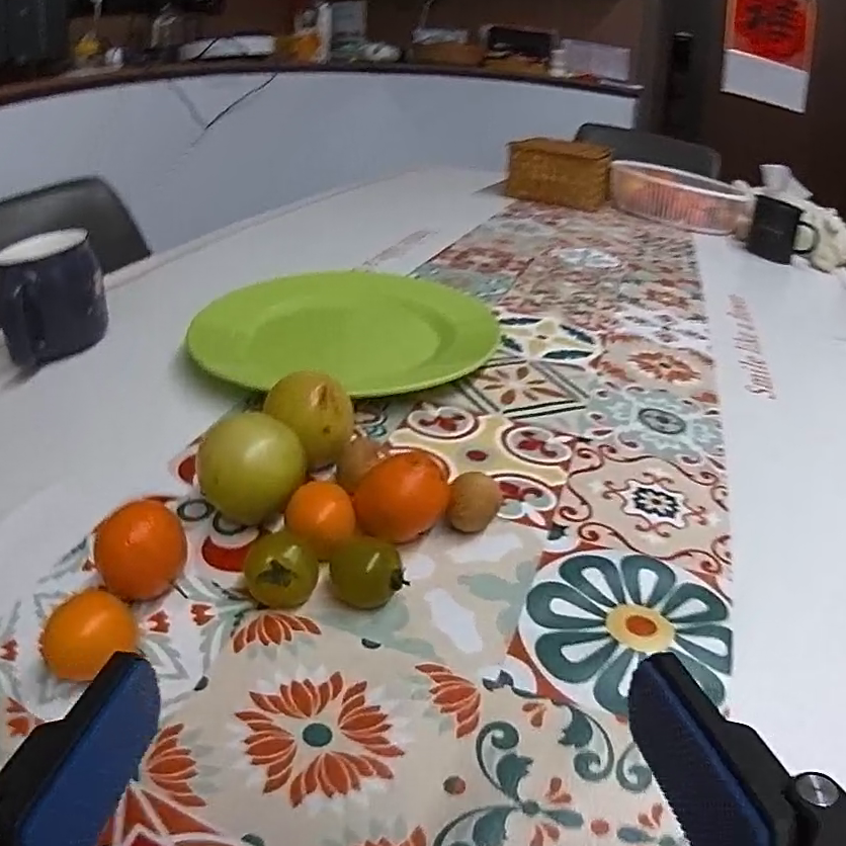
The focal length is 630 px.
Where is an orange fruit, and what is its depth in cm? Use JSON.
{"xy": [140, 550], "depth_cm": 22.8}
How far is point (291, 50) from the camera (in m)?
1.64
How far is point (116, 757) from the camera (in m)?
0.09
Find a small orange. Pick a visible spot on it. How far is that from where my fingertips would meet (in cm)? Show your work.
Where the fingertips would meet: pixel (398, 649), depth ≈ 12.9 cm
Small orange: pixel (404, 495), depth ≈ 25.9 cm
Forward = object depth - fingertip depth = 25.9 - 12.9 = 13.0 cm
Right of the fingertips ≈ 0.3 cm
Down from the fingertips ≈ -2.9 cm
Straight-line distance = √(forward² + right² + down²) = √(13.0² + 0.3² + (-2.9)²) = 13.3 cm
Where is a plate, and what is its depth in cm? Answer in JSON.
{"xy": [387, 335], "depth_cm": 45.3}
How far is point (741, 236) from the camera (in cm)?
90.6
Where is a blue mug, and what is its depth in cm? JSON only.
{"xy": [50, 280], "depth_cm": 39.5}
